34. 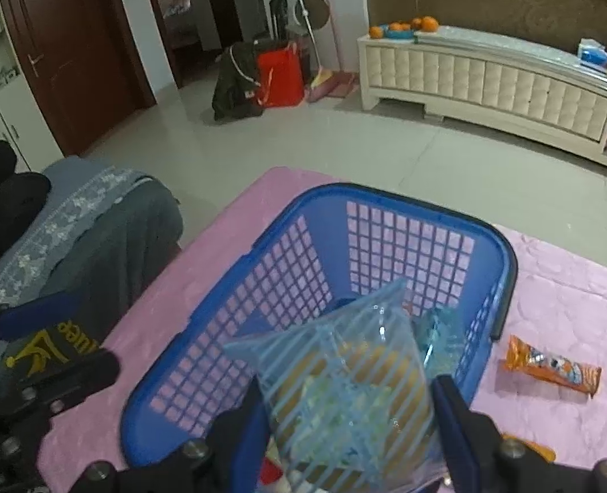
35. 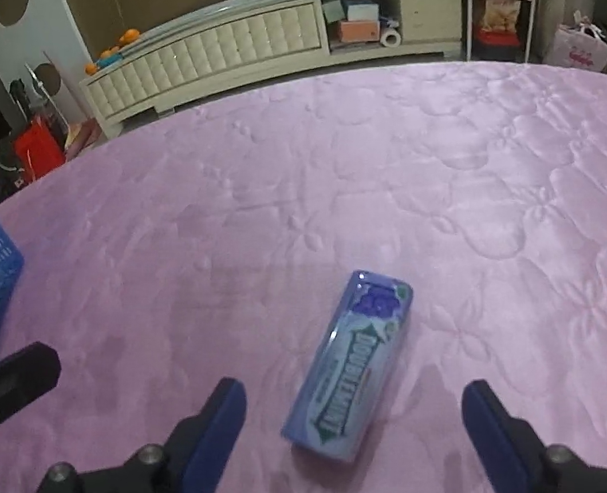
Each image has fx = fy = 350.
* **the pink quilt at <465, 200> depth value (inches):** 8
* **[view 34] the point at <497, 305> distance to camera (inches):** 7
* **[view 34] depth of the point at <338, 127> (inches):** 62
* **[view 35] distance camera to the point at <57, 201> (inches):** 14
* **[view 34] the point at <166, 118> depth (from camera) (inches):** 89
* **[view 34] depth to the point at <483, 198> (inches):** 42
